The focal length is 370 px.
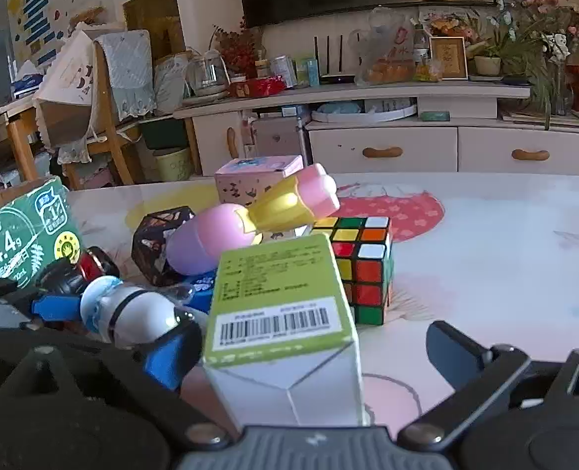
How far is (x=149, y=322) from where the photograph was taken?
185 millimetres

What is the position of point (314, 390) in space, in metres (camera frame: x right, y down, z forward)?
(0.006, 0.040, 0.089)

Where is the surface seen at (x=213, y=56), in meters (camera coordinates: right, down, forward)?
(-0.337, -0.767, 1.445)

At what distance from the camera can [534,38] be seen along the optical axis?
96.4 cm

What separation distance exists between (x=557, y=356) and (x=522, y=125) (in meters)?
1.156

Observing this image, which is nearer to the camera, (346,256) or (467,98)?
(346,256)

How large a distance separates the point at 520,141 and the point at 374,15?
69.5 cm

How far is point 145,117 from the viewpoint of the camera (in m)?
1.697

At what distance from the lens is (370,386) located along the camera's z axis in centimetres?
18.0

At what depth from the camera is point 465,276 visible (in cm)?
24.2

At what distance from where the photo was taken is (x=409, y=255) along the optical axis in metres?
0.278

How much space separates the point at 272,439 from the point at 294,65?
153.7 centimetres

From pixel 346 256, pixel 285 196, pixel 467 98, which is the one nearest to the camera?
pixel 346 256

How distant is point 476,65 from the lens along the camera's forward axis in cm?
111.3

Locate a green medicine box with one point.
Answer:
(282, 312)

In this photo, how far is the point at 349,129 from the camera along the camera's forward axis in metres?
1.258

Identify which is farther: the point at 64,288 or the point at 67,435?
the point at 64,288

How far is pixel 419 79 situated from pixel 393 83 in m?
0.099
